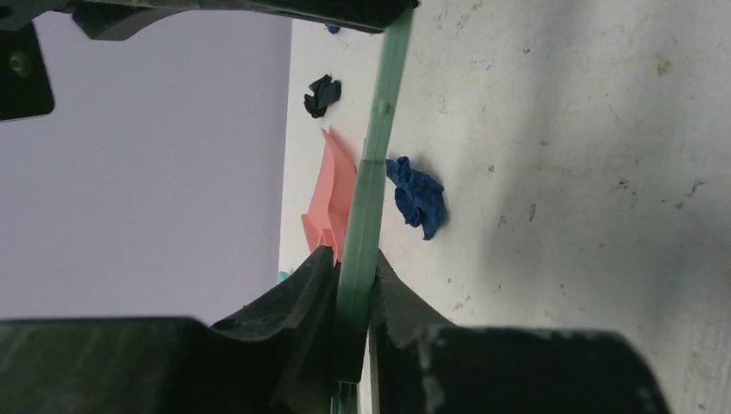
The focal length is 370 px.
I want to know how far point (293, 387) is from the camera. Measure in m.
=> 0.063
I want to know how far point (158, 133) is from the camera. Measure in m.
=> 0.617
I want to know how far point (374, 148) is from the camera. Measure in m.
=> 0.125
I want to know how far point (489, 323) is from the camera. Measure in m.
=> 0.258
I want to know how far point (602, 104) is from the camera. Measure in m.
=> 0.193
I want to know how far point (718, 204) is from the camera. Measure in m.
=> 0.152
